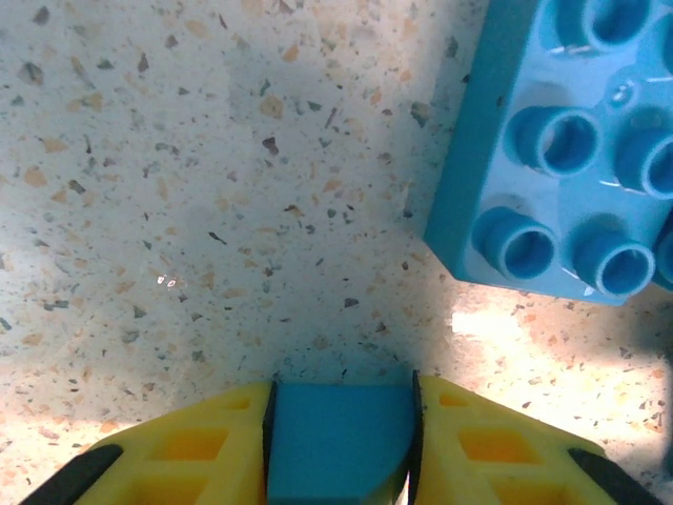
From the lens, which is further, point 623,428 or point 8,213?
point 623,428

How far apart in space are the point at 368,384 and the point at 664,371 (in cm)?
7.3

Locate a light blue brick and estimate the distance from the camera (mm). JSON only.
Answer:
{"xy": [339, 452], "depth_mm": 74}

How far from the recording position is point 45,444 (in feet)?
0.313

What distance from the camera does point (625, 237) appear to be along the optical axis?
61mm

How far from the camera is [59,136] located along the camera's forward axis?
2.84 inches

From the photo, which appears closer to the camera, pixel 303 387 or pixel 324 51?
pixel 324 51

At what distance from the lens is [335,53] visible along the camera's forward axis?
0.070m

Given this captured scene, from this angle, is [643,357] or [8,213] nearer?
[8,213]

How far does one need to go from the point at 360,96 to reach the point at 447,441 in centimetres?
6.0

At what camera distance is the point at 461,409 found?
74 millimetres

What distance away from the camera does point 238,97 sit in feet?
0.235

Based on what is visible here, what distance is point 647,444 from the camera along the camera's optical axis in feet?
0.351

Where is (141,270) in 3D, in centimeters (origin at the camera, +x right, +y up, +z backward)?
(-3.9, -0.4, -8.2)

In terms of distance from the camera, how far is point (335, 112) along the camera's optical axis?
7.4cm

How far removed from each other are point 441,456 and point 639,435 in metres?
0.081

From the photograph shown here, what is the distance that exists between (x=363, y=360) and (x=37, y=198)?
73mm

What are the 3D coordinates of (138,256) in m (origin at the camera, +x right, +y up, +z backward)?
(-0.039, -0.001, -0.081)
